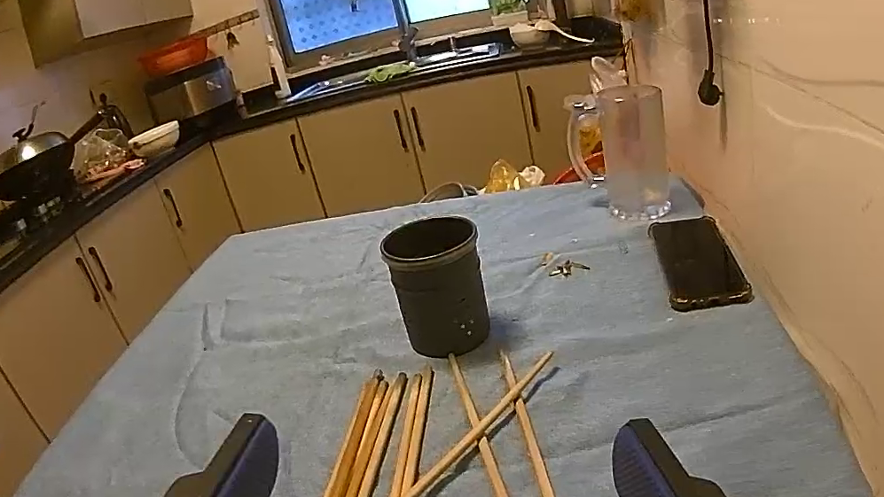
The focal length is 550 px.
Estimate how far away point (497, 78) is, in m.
1.549
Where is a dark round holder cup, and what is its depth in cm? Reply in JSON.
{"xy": [435, 285], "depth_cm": 43.0}
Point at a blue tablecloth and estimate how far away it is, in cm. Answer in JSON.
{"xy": [653, 385], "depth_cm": 37.5}
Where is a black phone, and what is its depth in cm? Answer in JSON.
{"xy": [697, 263], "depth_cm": 48.5}
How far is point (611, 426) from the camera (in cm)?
35.2
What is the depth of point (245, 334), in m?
0.561
